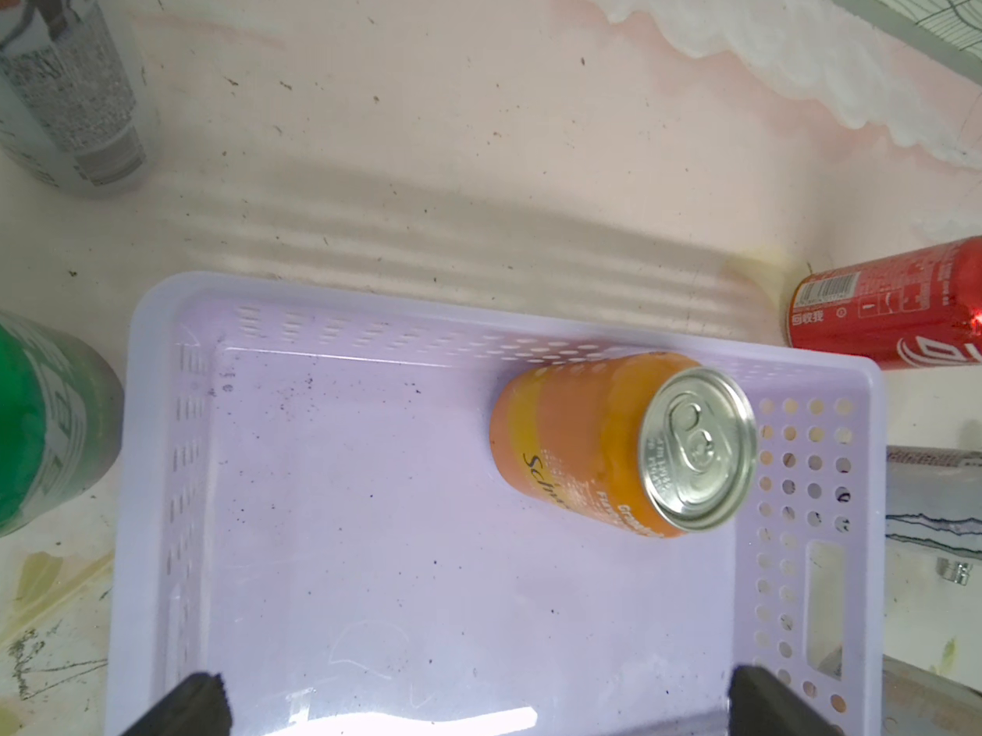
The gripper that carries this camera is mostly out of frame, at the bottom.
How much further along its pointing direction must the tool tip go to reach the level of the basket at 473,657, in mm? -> around 126 millimeters
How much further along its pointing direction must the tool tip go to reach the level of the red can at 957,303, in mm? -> around 203 millimeters
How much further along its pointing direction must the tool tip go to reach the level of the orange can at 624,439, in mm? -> around 90 millimeters
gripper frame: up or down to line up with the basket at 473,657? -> down
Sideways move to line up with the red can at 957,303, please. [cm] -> 25.0 centimeters right
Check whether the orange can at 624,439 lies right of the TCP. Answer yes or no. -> yes
